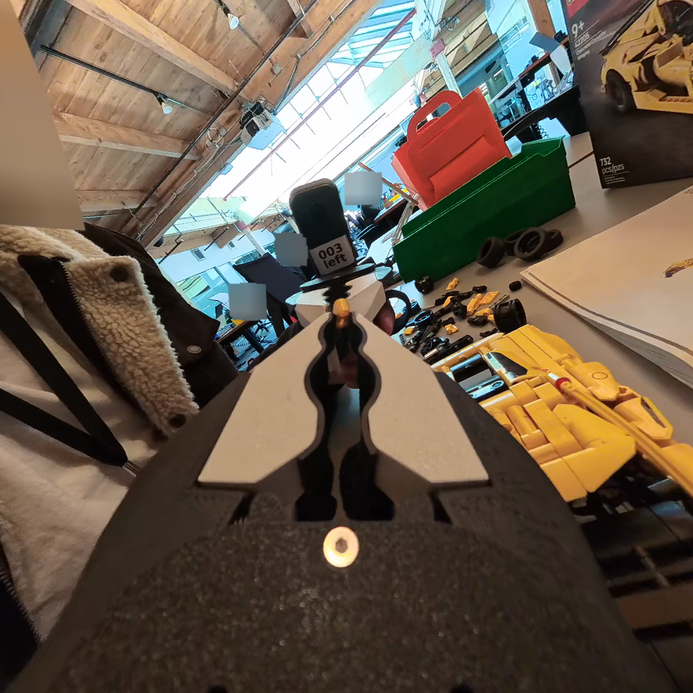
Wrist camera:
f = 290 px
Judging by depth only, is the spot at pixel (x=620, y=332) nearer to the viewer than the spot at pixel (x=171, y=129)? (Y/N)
Y.

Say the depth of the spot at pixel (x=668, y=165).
33.6 centimetres.

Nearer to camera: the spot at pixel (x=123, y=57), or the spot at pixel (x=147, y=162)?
The spot at pixel (x=123, y=57).

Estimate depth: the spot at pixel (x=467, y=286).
45.6 centimetres.

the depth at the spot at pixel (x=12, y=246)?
23.4 centimetres.

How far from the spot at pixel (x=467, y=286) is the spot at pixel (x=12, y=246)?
50.9 centimetres.

